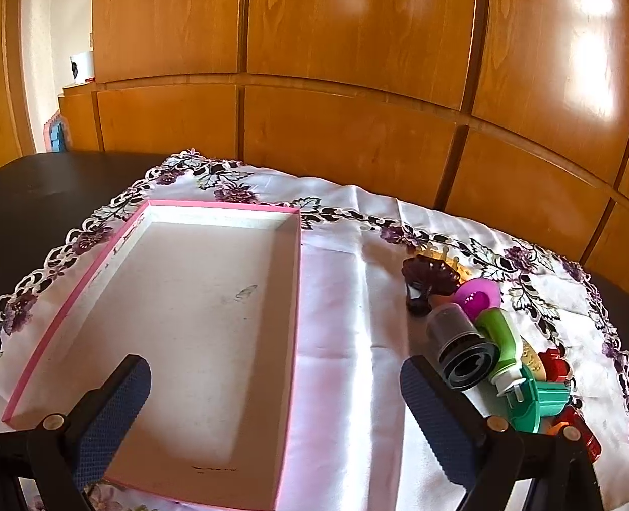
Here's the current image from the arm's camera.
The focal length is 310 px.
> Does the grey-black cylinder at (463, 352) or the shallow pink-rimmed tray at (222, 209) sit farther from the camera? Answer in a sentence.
As for the grey-black cylinder at (463, 352) and the shallow pink-rimmed tray at (222, 209), the farther away is the shallow pink-rimmed tray.
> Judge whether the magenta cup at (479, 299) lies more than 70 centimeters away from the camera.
Nope.
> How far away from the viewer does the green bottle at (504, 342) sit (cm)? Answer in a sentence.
From the lens, the green bottle at (504, 342) is about 22.1 centimeters away.
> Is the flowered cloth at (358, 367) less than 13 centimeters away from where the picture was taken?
Nope.
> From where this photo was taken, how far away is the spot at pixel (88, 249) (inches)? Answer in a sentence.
The spot at pixel (88, 249) has a depth from the camera of 11.7 inches.
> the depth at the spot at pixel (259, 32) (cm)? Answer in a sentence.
The spot at pixel (259, 32) is at a depth of 41.8 centimeters.
